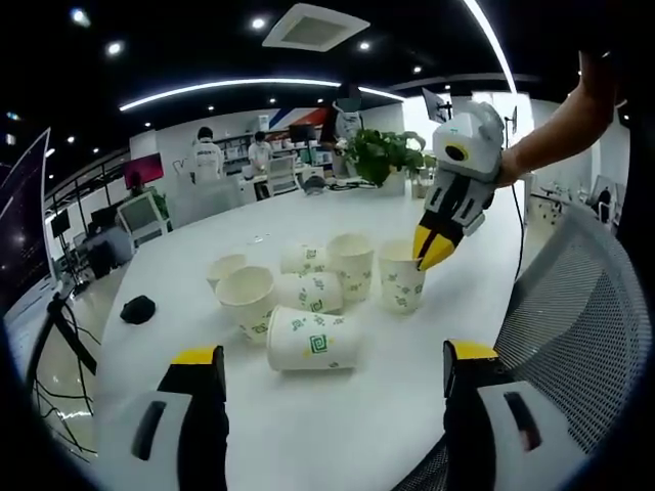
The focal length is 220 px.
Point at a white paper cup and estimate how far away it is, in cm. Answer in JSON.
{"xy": [351, 270], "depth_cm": 28.2}
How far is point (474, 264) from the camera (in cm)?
34.9
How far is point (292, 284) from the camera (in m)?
0.26
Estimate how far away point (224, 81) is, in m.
2.54
